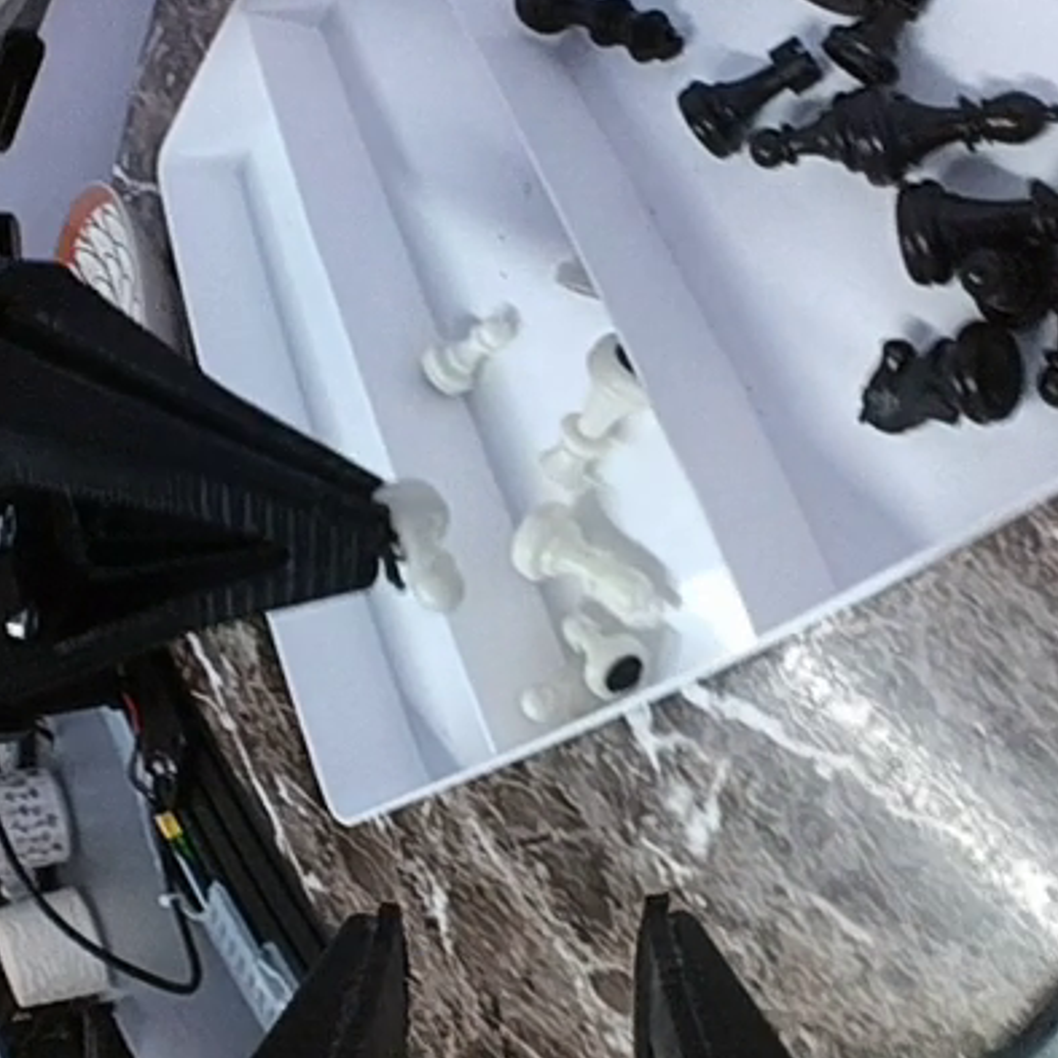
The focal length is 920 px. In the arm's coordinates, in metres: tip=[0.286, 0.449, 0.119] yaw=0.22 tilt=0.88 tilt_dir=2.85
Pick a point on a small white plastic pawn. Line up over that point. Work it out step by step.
Small white plastic pawn: pixel (551, 549)
Going straight down, the gripper lands at: (912, 728)
Error right in the image: about -0.094 m
Error up in the image: about 0.028 m
Image right, in the arm's axes = (cos(yaw), sin(yaw)) = (cos(0.22), sin(0.22)) = (0.976, 0.218)
Image up, in the arm's axes = (-sin(yaw), cos(yaw)) = (-0.218, 0.976)
Move = error right * image right + error up * image up = -0.094 * (0.976, 0.218) + 0.028 * (-0.218, 0.976) = (-0.098, 0.007) m
Goal = tip + move = (0.286, 0.449) + (-0.098, 0.007) = (0.188, 0.456) m
Length of the move = sqrt((-0.098)^2 + 0.007^2) = 0.098 m
Lined up to begin with (within 0.02 m)? 0.098 >= 0.02, so no
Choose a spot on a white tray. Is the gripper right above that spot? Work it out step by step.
White tray: pixel (385, 159)
Going straight down, the gripper lands at: (912, 728)
Error right in the image: about -0.170 m
Error up in the image: about 0.144 m
Image right, in the arm's axes = (cos(yaw), sin(yaw)) = (cos(0.22), sin(0.22)) = (0.976, 0.218)
Image up, in the arm's axes = (-sin(yaw), cos(yaw)) = (-0.218, 0.976)
Move = error right * image right + error up * image up = -0.170 * (0.976, 0.218) + 0.144 * (-0.218, 0.976) = (-0.197, 0.103) m
Goal = tip + move = (0.286, 0.449) + (-0.197, 0.103) = (0.089, 0.552) m
Length of the move = sqrt((-0.197)^2 + 0.103^2) = 0.222 m
Lined up (within 0.02 m)? 0.222 >= 0.02, so no
